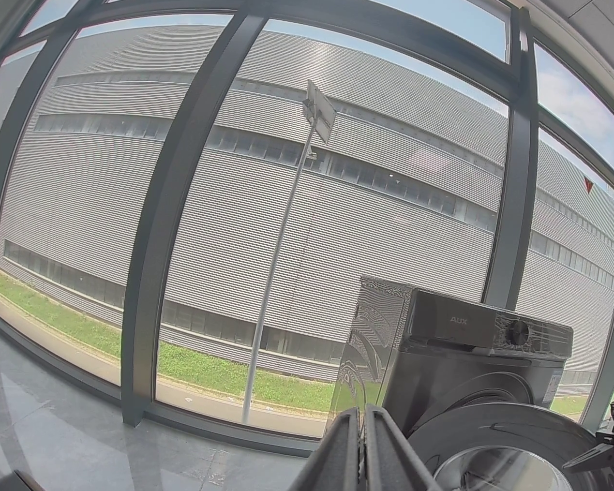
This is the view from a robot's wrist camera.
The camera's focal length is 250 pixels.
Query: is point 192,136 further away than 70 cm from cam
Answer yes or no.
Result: yes
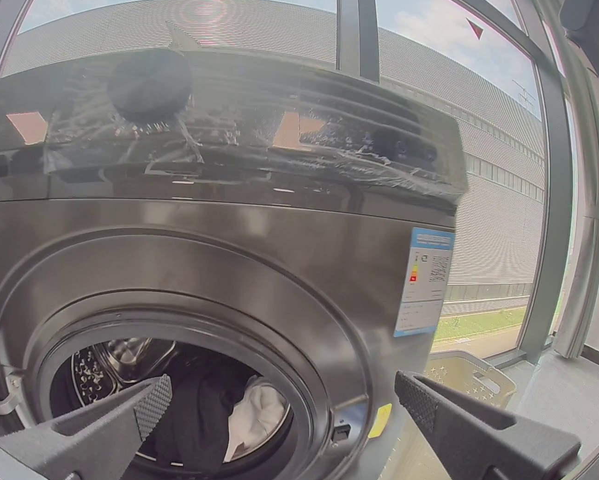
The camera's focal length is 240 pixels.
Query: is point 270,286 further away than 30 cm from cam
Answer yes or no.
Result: no
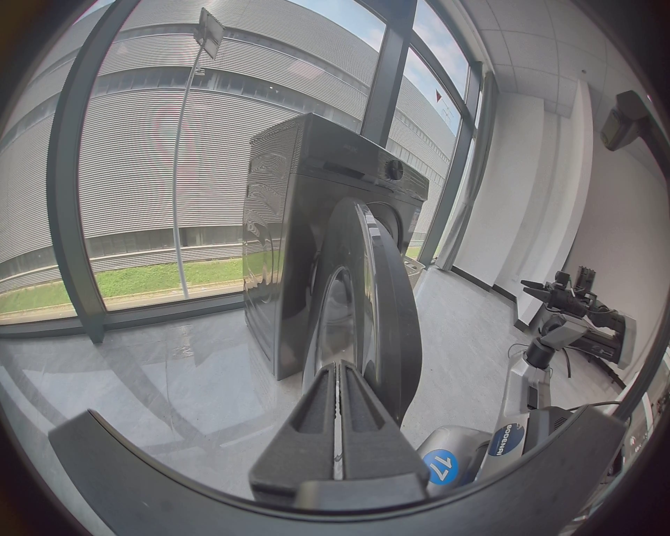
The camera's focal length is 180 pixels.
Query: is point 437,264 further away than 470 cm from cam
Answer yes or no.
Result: no
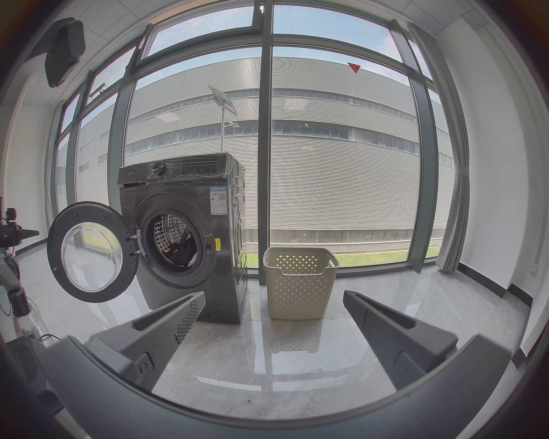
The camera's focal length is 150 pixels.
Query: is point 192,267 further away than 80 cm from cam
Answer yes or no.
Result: no
